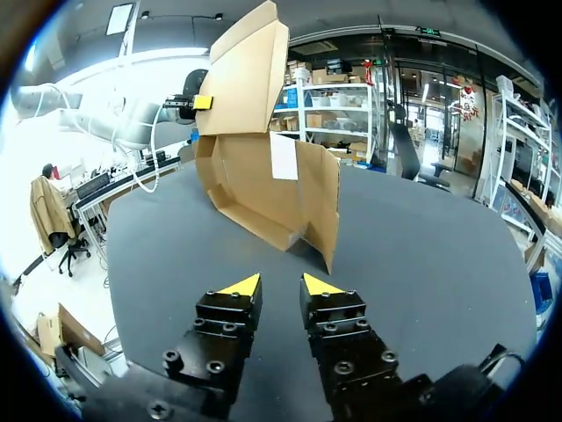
Question: From where this photo was taken, how far away is the point at <325, 149>?
Answer: 15.9 cm

Question: Which is at a greater distance from the camera, the box seen at <264, 185> or the point at <144, 221>?
Answer: The point at <144, 221>

Question: In this picture, how far from the camera is the point at <155, 229>?
Answer: 30.8 cm

Question: Please identify which of the point at <188, 203> and the point at <205, 273> is nearest the camera.
Answer: The point at <205, 273>

Question: Please report the distance between the lens and the point at <203, 173>.
Answer: 35.5 cm

Question: the camera and the point at <389, 267> less than 8 cm apart?
Answer: Nope

